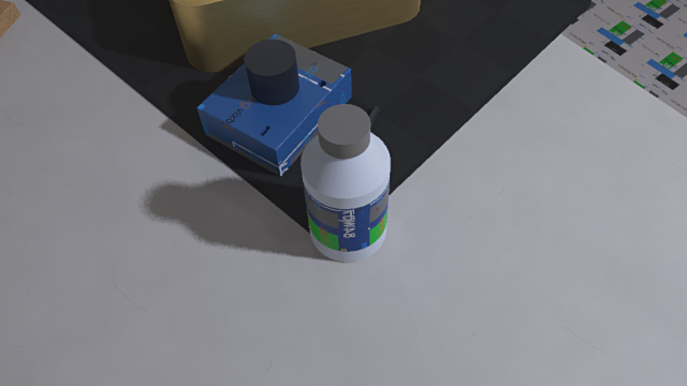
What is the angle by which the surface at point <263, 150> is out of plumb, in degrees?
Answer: About 1°
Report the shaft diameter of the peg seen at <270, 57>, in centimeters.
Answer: About 4 cm
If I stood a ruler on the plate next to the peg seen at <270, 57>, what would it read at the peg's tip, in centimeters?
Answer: About 3 cm
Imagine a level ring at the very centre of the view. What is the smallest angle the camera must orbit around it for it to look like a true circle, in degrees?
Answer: About 34°
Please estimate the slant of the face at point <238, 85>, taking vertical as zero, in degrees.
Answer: About 90°
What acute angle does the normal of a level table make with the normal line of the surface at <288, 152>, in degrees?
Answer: About 90°
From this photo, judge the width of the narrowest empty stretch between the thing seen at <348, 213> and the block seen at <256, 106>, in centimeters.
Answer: About 4 cm
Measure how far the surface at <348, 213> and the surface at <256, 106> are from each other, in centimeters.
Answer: About 14 cm
